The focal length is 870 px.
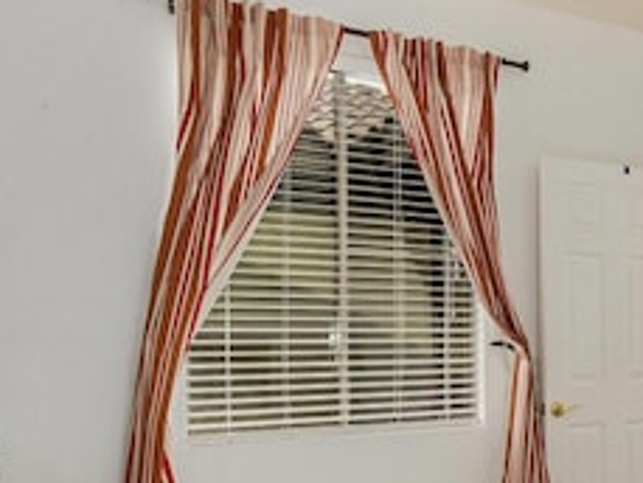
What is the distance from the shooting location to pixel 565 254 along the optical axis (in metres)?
3.87

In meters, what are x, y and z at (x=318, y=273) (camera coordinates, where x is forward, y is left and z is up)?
(3.61, -0.01, -0.14)

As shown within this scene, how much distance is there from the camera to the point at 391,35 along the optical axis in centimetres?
371

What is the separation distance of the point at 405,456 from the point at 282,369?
2.09 feet

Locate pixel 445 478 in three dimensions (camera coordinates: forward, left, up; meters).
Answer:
(3.67, -0.53, -1.03)

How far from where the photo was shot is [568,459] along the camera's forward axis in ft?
12.3

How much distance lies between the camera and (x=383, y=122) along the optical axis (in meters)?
3.78

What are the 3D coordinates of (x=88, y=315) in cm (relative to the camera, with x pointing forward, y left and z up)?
(332, 77, -27)

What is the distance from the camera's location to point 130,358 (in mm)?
3337

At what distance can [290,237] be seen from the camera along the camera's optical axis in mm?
3587

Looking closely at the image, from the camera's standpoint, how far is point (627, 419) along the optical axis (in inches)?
153

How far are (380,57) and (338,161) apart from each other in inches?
18.1

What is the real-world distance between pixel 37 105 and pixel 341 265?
1.18m

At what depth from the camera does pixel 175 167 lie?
11.2 feet

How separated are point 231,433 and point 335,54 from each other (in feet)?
5.03

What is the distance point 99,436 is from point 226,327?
1.90 ft

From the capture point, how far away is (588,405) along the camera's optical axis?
383 cm

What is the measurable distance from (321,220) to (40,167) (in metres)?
0.99
